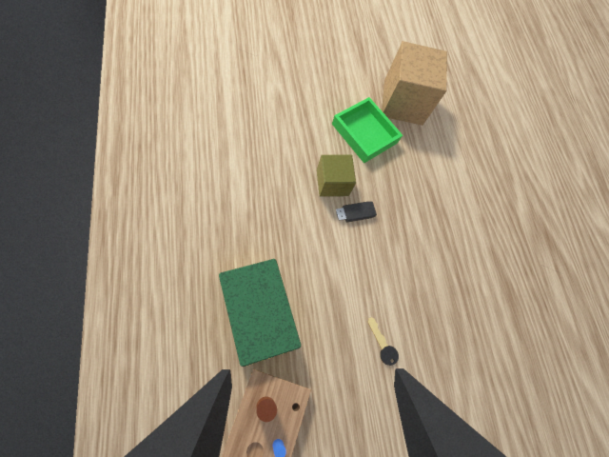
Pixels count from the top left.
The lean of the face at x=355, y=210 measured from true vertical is 90°.
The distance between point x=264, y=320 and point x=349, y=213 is 6.3in.
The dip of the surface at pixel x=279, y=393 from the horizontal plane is 0°.
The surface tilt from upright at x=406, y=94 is 0°.
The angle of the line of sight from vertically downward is 22°.
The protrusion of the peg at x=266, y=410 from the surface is 1.1in.
